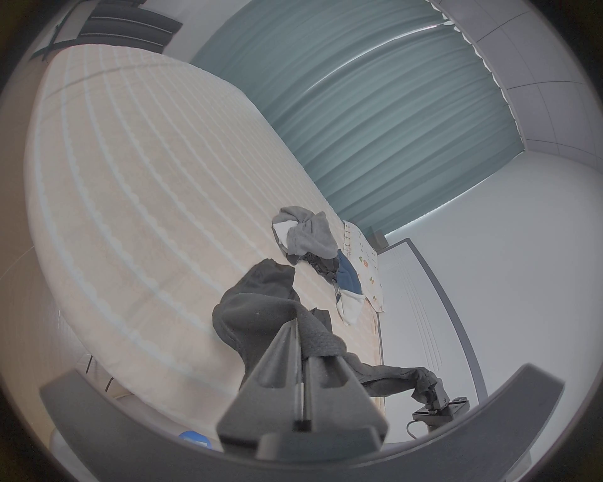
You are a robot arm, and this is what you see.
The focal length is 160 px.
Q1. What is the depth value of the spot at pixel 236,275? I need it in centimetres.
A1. The camera is 32.8 cm from the spot at pixel 236,275.

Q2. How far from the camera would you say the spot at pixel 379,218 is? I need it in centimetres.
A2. 164.2 cm.

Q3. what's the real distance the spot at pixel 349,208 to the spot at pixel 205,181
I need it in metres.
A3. Roughly 1.524 m in a straight line.

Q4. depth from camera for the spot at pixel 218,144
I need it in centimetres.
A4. Roughly 47.9 cm from the viewpoint.

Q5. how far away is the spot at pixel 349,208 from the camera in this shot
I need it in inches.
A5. About 65.9 in.

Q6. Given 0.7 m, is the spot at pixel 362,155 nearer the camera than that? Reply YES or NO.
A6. NO.

